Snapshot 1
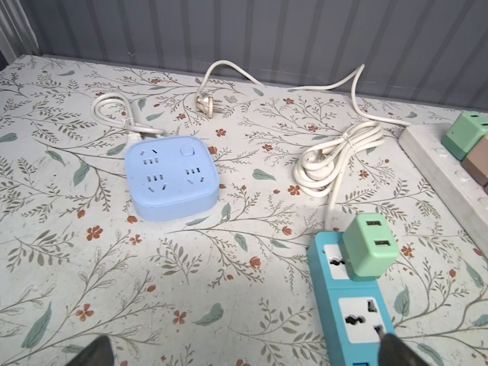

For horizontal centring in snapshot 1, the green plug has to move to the left.
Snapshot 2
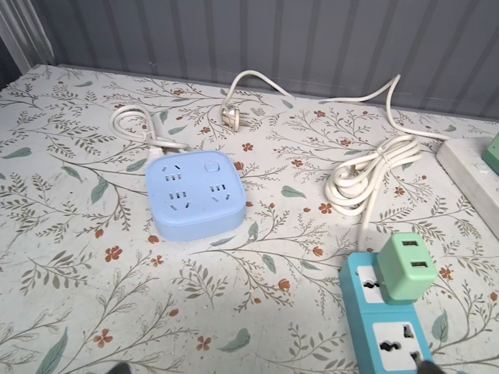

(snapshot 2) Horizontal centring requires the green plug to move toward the left.
